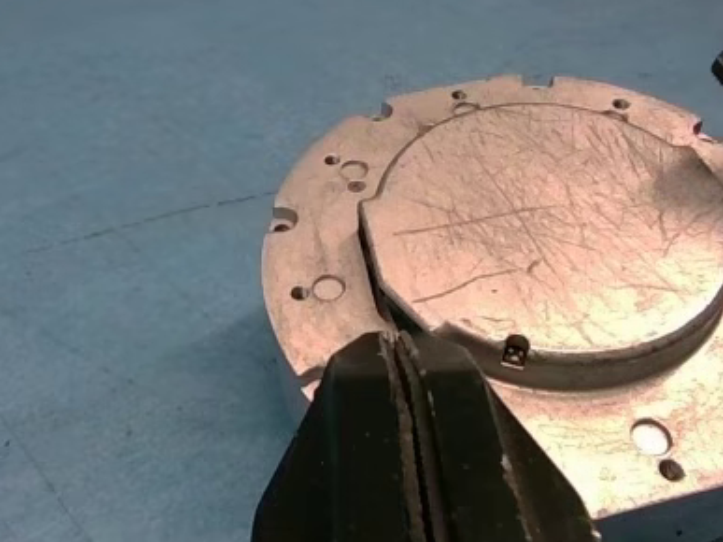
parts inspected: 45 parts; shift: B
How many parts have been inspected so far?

45 parts have been inspected so far.

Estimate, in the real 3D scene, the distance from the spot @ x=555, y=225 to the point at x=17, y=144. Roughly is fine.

14 centimeters.

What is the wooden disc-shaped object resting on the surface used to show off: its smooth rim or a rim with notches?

It's metal, not wooden; notched rim.

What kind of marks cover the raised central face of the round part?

It is covered in many fine scratches running in different directions.

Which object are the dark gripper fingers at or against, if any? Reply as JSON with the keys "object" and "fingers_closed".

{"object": "round metal part", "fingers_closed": true}

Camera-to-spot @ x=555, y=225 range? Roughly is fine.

12 centimeters.

